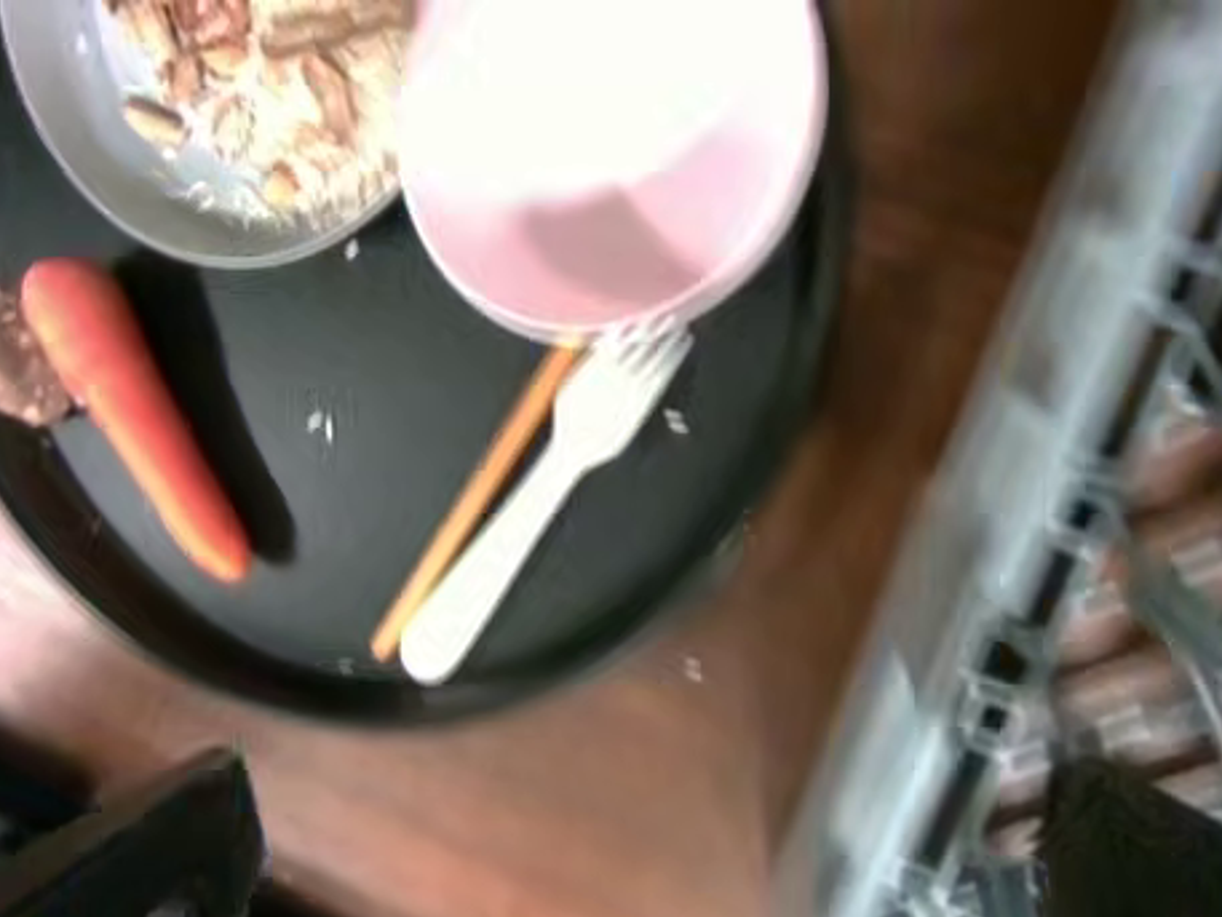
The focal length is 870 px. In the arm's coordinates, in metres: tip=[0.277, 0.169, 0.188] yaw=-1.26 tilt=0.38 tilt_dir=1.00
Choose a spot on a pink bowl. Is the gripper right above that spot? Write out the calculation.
Pink bowl: pixel (602, 135)
Where the gripper would land: (802, 507)
Error right in the picture ≈ -0.058 m
Error up in the picture ≈ 0.112 m
Picture right, in the arm's axes = (cos(yaw), sin(yaw)) = (cos(-1.26), sin(-1.26)) = (0.306, -0.952)
Picture up, in the arm's axes = (-sin(yaw), cos(yaw)) = (0.952, 0.306)
Move = error right × picture right + error up × picture up = -0.058 × (0.306, -0.952) + 0.112 × (0.952, 0.306) = (0.089, 0.089) m
Goal = tip + move = (0.277, 0.169) + (0.089, 0.089) = (0.366, 0.258) m
Length of the move = √(0.089² + 0.089²) = 0.126 m
Lined up (within 0.02 m)? 0.126 ≥ 0.02, so no
